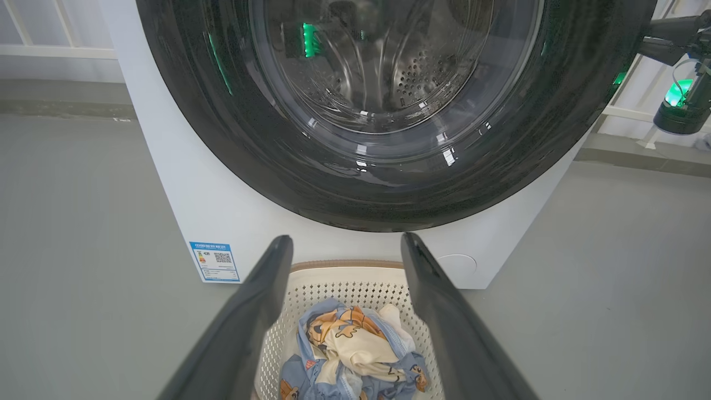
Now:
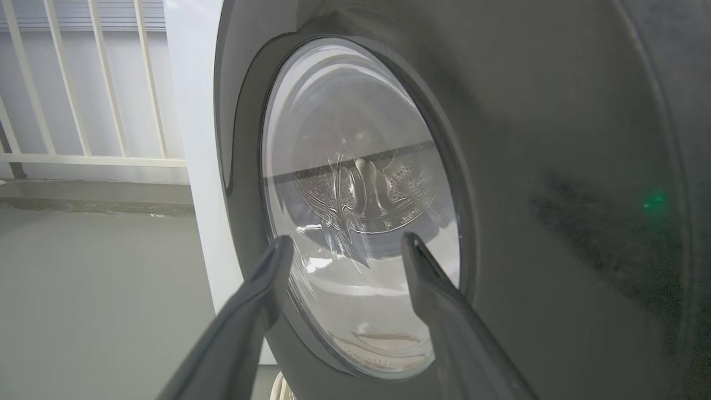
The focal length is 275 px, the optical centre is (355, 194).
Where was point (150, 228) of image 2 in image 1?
[114, 133]
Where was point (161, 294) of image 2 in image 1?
[128, 206]
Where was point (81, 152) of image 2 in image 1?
[19, 41]
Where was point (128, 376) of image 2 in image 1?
[91, 292]
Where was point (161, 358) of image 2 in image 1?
[128, 273]
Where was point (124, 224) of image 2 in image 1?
[84, 128]
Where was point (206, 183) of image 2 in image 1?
[136, 45]
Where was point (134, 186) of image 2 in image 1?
[92, 86]
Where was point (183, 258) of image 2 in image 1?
[152, 167]
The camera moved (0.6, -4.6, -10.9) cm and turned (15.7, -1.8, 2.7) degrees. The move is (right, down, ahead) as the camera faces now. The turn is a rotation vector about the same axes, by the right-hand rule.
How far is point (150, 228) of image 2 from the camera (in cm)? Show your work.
In image 1: (114, 133)
Lens distortion: too large to triangulate
Depth by eye ≈ 105.9 cm
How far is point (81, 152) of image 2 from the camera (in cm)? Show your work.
In image 1: (19, 41)
Lens distortion: too large to triangulate
Depth by eye ≈ 107.8 cm
